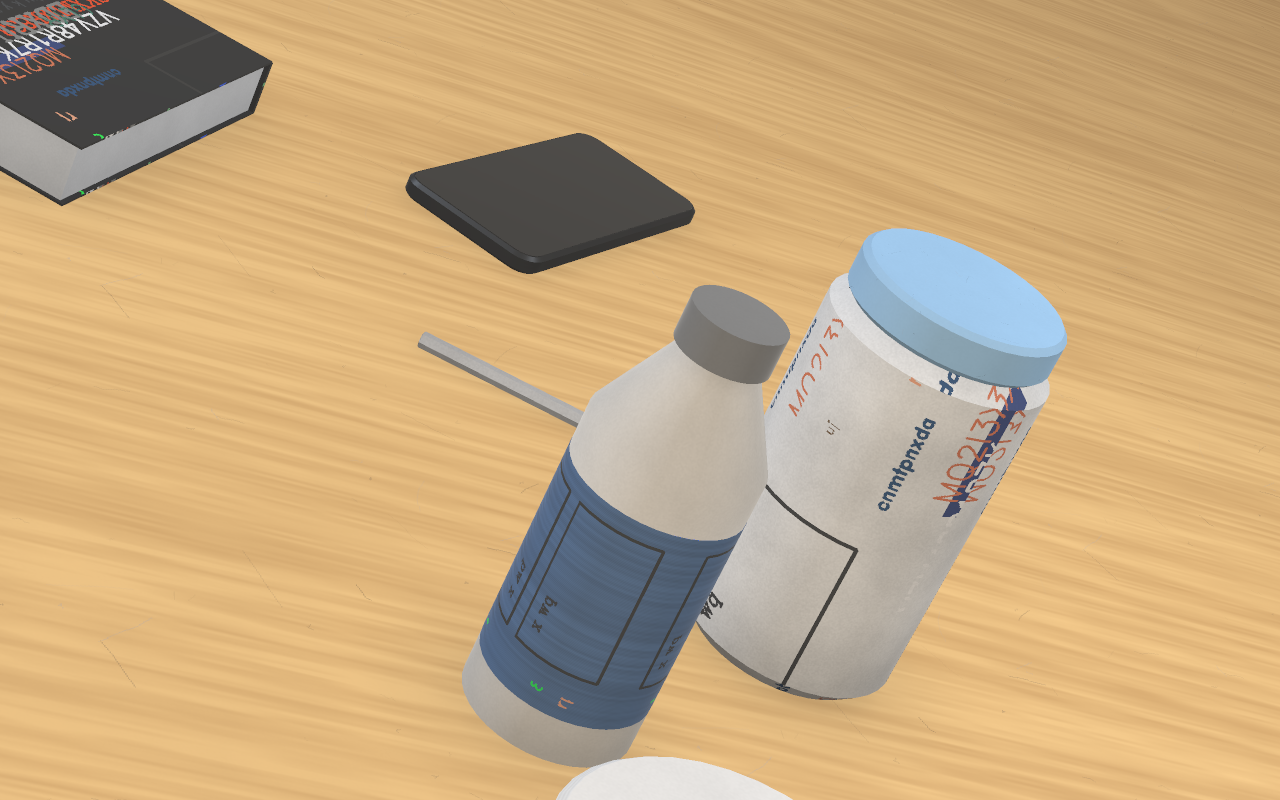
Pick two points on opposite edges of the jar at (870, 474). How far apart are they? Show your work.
Physical size ≈ 15.6 cm
Endpoints: (764, 682), (983, 254)
Size in the image = √((983 − 764)² + (682 − 254)²) = 481 px
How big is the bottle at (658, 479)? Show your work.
Physical size ≈ 14.9 cm
Endpoints: (524, 750), (750, 297)
Size in the image = √((750 − 524)² + (750 − 297)²) = 506 px
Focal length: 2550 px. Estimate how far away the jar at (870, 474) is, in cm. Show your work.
Depth = focal length × physical size ÷ size in the image = 2550 × 15.6 ÷ 481 = 82.7 cm
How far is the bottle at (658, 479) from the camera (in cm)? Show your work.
Depth = focal length × physical size ÷ size in the image = 2550 × 14.9 ÷ 506 = 75.1 cm
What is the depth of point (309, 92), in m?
1.085
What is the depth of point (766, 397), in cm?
101.6
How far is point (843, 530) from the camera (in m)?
0.799
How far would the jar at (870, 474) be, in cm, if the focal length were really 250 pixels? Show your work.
Depth = focal length × physical size ÷ size in the image = 250 × 15.6 ÷ 481 = 8.1 cm
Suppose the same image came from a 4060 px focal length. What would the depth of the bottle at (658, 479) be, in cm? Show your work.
Depth = focal length × physical size ÷ size in the image = 4060 × 14.9 ÷ 506 = 119.6 cm
